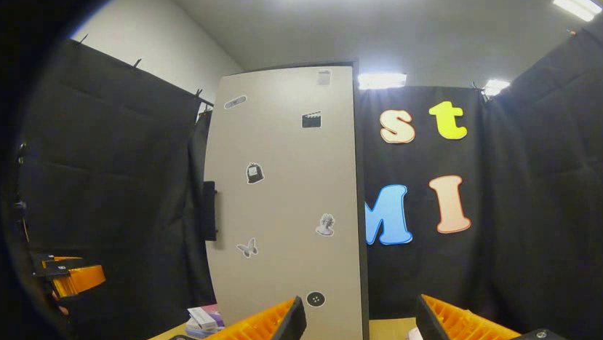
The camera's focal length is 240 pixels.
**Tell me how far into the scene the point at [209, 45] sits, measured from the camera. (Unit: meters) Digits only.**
2.467

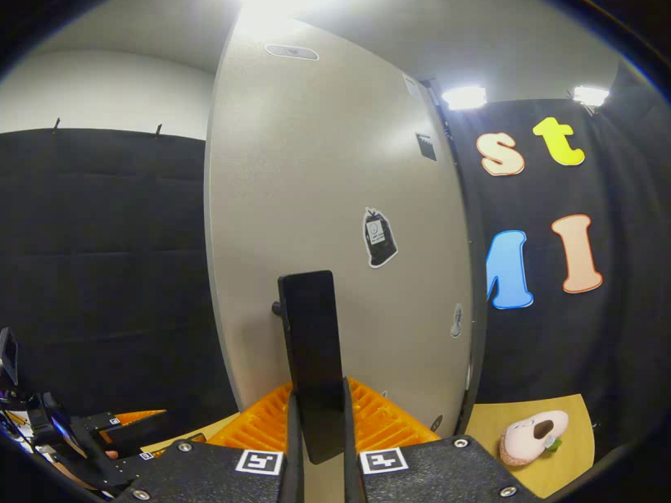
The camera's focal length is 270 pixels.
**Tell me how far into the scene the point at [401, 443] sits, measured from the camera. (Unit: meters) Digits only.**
0.074

